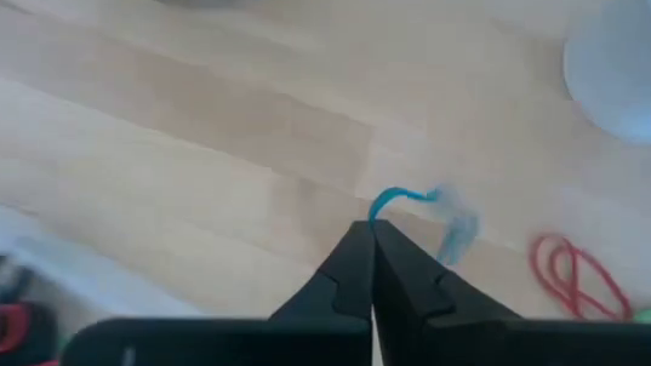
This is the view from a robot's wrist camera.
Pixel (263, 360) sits 34 mm from the camera.
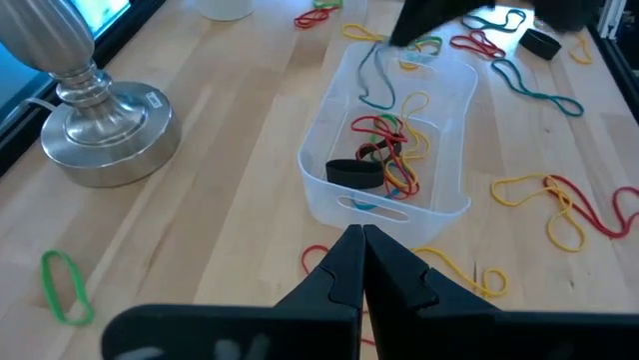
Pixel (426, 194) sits 344 mm from the camera.
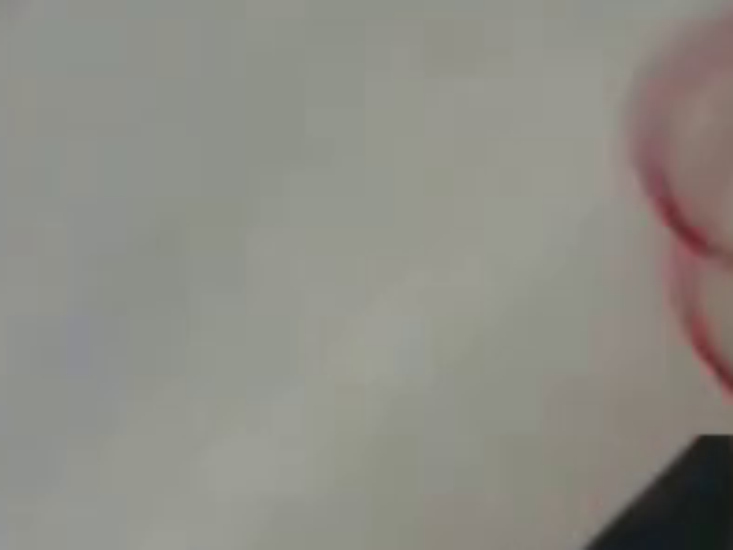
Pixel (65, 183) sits 216 mm from the camera.
